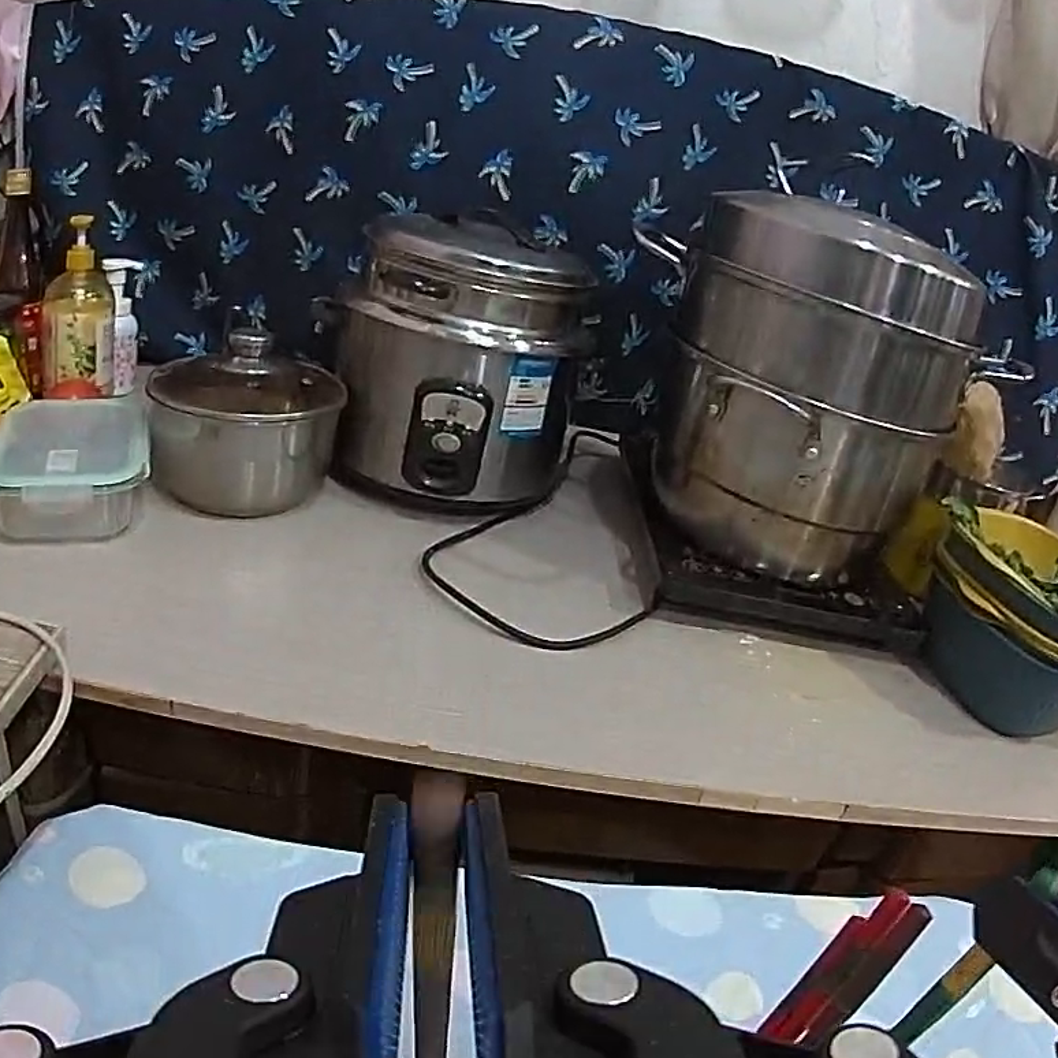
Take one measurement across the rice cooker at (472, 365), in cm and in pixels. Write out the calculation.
Real size ≈ 22.1 cm
Opposite edges: (339, 352), (573, 375)
Size in the image = √((573 − 339)² + (375 − 352)²) = 235 px
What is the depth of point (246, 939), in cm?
42.5
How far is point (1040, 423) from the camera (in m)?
0.84
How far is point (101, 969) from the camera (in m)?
0.39
